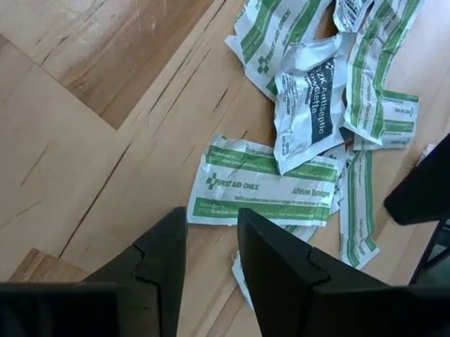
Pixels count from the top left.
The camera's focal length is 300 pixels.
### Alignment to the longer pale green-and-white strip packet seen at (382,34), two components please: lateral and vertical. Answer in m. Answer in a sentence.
Aligning the claw with the longer pale green-and-white strip packet seen at (382,34) in the gripper's frame takes 0.095 m to the right and 0.069 m up.

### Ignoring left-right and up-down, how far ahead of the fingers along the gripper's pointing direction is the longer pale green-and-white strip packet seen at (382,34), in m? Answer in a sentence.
Along the tool axis, the longer pale green-and-white strip packet seen at (382,34) sits beyond the tool tip by 0.078 m.

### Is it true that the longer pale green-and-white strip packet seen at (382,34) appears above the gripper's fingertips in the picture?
Yes.

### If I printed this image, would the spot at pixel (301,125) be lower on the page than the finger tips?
No.

